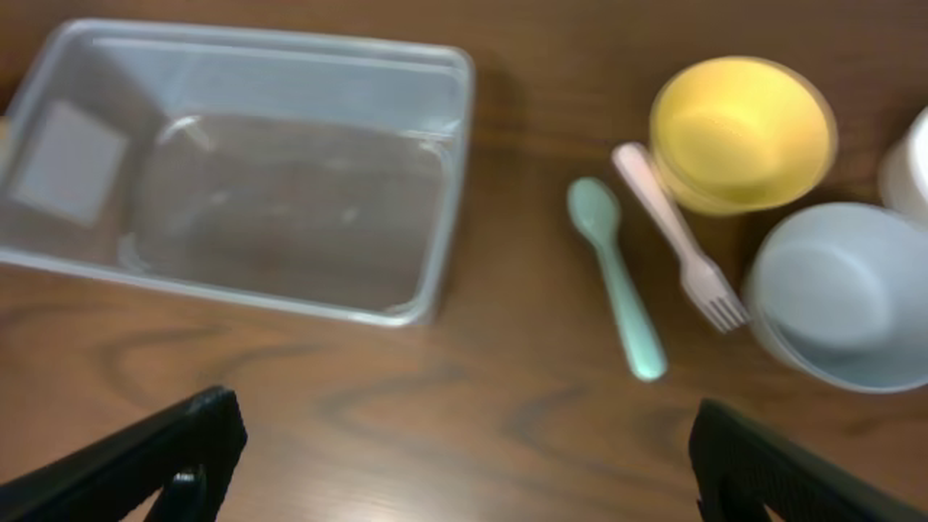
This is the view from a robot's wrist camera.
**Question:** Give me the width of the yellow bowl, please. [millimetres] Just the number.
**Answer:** 123

